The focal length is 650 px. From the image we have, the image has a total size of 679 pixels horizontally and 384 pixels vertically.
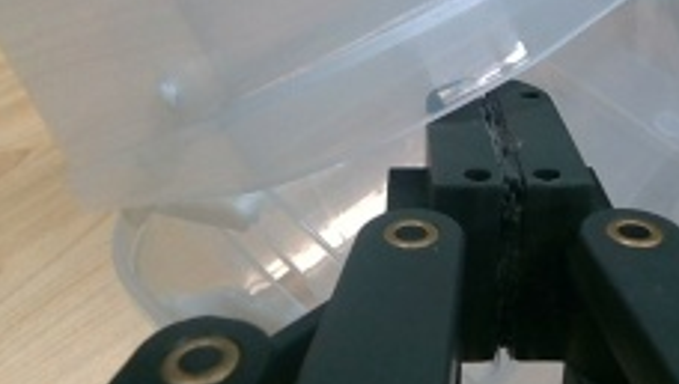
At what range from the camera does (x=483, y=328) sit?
8.5 cm

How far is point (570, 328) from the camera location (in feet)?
0.266

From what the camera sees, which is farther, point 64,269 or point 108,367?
point 64,269

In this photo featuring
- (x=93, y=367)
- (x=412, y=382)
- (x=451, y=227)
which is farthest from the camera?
(x=93, y=367)

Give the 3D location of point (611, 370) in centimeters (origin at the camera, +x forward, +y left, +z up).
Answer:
(7.1, -3.1, -2.0)

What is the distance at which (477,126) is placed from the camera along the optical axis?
98 millimetres

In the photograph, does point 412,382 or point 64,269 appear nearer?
point 412,382

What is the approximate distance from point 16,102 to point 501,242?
1.287 feet

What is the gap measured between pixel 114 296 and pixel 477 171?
0.915 feet

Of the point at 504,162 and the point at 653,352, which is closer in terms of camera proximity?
the point at 653,352

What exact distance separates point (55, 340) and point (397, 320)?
290 millimetres

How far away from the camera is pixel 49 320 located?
1.058 feet

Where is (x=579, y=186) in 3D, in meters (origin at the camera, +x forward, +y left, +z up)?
(0.080, -0.031, 0.001)

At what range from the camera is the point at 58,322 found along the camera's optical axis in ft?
1.056

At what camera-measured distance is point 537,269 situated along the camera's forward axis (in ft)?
0.275

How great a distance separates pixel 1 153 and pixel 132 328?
0.139 m

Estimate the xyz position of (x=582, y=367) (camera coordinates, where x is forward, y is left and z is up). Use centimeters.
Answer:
(7.8, -3.0, -2.2)

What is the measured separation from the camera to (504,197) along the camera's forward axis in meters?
0.084

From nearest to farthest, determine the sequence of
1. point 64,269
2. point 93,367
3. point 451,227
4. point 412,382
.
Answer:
1. point 412,382
2. point 451,227
3. point 93,367
4. point 64,269

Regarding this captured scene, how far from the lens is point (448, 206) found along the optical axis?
0.084 metres

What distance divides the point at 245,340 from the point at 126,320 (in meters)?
0.277

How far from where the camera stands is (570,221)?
8.1 cm
